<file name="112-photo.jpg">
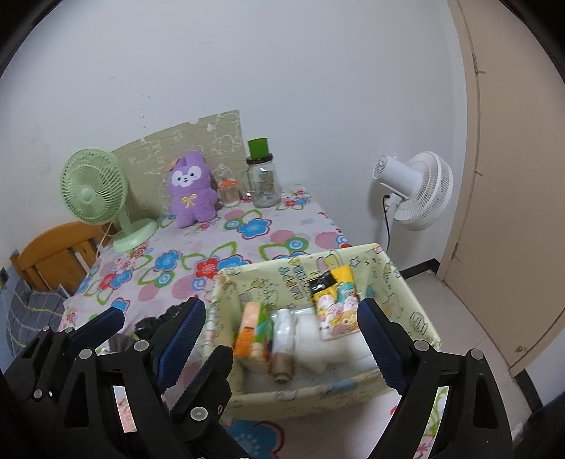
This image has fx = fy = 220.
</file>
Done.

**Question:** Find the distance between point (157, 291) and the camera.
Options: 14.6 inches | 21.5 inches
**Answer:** 14.6 inches

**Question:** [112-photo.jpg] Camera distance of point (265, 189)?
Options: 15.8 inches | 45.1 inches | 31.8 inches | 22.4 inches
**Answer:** 22.4 inches

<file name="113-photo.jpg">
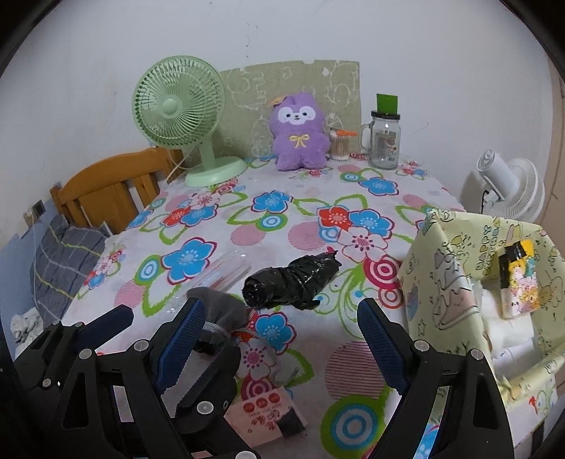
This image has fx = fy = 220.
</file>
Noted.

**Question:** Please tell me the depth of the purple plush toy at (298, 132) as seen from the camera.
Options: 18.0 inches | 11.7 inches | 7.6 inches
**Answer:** 18.0 inches

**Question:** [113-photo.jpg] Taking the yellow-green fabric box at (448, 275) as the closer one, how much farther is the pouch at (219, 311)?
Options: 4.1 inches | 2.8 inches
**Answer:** 2.8 inches

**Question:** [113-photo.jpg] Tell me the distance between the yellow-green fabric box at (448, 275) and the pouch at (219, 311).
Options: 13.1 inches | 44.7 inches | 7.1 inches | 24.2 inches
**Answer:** 7.1 inches

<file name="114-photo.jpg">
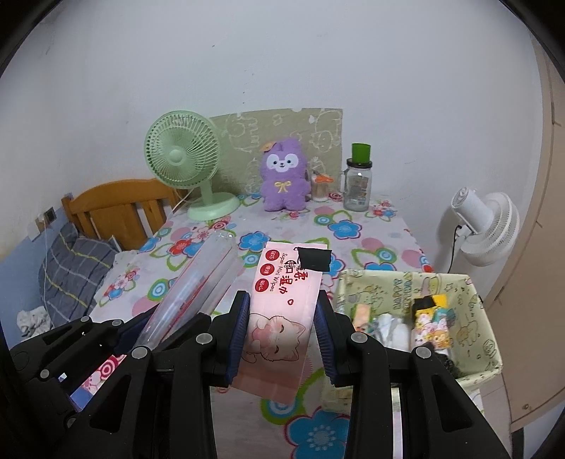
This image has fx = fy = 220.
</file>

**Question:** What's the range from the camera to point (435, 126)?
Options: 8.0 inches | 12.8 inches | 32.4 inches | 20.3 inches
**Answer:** 20.3 inches

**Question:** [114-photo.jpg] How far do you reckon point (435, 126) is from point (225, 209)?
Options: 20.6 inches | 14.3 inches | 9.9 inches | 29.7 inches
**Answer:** 29.7 inches

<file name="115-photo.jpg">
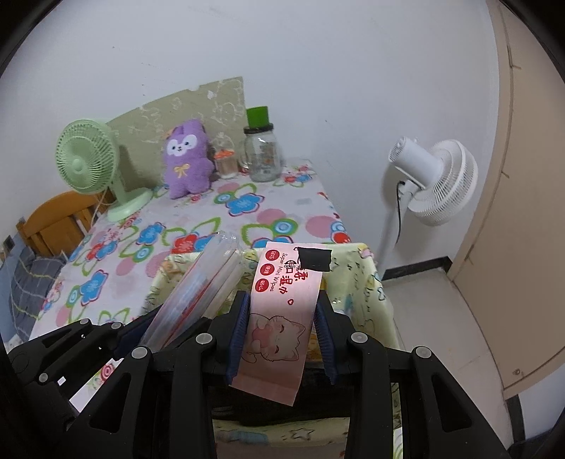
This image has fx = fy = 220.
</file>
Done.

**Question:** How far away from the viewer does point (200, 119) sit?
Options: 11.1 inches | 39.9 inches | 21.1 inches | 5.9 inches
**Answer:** 21.1 inches

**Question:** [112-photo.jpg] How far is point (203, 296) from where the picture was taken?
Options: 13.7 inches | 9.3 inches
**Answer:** 13.7 inches

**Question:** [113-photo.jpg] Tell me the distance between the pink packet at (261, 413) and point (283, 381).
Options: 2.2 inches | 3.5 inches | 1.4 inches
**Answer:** 1.4 inches

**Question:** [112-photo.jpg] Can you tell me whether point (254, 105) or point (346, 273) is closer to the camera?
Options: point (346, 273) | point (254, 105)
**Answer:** point (346, 273)

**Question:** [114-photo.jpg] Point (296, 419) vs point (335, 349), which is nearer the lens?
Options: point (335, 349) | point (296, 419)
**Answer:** point (335, 349)

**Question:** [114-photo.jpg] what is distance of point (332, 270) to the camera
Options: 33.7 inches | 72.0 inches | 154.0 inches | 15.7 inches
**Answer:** 15.7 inches

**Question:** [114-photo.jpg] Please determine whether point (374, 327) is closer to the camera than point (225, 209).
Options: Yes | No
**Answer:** Yes

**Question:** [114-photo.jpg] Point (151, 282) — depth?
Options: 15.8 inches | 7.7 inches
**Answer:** 15.8 inches

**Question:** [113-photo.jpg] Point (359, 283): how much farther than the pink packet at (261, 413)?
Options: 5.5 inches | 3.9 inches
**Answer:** 3.9 inches

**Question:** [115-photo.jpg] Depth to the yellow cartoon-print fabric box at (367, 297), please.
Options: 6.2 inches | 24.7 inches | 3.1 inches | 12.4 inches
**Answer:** 6.2 inches

